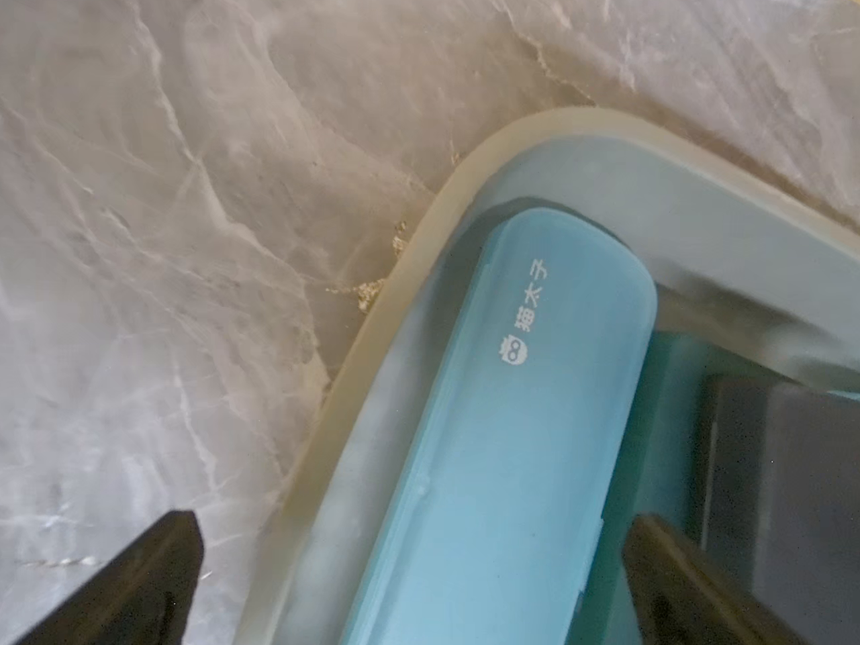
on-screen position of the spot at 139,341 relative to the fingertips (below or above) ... above
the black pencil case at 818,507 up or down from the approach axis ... down
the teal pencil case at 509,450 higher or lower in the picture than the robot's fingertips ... higher
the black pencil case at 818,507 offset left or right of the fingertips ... right by 13.5 centimetres
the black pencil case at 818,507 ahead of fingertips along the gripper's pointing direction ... 3.8 centimetres
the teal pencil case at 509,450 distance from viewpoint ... 16.1 centimetres
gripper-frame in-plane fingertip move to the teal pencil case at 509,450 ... right by 3.8 centimetres, down by 3.4 centimetres
